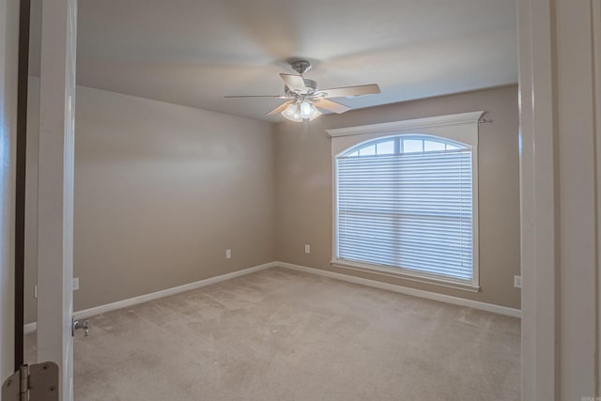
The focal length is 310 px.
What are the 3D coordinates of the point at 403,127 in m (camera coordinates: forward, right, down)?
(3.91, 1.32, -0.94)

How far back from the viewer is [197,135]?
4230 millimetres

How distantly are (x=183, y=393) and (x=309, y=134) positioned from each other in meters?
3.77

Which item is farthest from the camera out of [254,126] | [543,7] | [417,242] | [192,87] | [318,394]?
[254,126]

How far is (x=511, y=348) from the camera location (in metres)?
2.59

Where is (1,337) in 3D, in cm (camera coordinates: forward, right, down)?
(47, -46, 21)

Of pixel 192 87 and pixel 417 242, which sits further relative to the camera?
pixel 417 242

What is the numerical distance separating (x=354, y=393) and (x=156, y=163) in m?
3.31

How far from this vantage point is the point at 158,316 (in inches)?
128

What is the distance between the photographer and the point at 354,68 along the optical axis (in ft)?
9.05

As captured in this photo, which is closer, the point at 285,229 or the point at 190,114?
the point at 190,114

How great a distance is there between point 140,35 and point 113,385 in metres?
2.44

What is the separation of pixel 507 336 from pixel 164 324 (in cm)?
328

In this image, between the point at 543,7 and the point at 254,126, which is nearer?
the point at 543,7

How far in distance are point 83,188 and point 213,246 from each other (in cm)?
178

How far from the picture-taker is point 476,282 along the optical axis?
3486mm

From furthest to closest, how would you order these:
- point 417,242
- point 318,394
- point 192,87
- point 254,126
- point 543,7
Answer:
point 254,126
point 417,242
point 192,87
point 318,394
point 543,7

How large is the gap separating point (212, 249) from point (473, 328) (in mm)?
3333

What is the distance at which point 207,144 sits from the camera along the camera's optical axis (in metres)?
4.34

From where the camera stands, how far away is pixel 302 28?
2059 millimetres

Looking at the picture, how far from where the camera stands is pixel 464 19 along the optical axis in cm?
194

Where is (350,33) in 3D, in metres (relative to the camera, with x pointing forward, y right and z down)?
(2.13, 0.35, -1.16)

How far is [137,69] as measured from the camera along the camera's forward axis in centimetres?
275
